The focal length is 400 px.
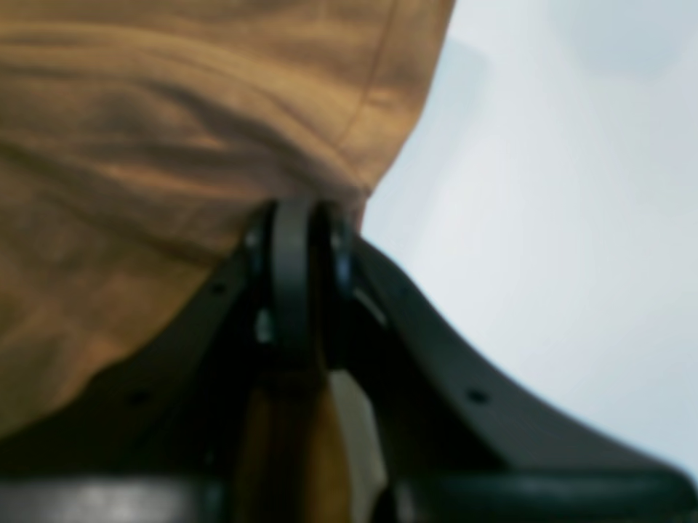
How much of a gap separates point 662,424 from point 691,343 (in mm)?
28

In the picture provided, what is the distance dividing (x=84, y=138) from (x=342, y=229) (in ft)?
0.26

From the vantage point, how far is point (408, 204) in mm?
127

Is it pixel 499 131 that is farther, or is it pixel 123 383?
pixel 499 131

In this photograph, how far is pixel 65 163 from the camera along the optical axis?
0.10 m

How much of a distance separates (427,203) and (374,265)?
4.7 centimetres

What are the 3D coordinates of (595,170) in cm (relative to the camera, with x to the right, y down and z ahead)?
(8.2, -3.1, 14.2)

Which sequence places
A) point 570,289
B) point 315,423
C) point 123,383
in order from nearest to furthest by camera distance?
1. point 123,383
2. point 315,423
3. point 570,289

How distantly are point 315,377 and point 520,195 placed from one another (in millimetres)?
90

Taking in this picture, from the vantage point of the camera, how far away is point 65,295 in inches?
4.23

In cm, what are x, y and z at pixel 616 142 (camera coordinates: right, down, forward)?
(9.1, -4.1, 14.6)

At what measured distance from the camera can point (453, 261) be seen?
0.13m

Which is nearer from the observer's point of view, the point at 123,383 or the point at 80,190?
the point at 123,383

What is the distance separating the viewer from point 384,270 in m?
0.09

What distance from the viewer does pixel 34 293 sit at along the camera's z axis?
10.5cm

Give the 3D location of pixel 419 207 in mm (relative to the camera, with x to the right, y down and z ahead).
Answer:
(22, -17, 128)

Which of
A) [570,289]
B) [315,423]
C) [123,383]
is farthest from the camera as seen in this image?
[570,289]

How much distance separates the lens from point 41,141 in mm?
104

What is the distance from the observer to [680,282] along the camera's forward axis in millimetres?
140

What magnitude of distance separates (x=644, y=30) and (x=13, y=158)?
0.720 ft

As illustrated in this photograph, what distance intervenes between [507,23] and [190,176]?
12.5 centimetres

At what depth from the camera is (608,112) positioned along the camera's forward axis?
14.8cm

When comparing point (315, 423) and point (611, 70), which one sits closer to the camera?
point (315, 423)
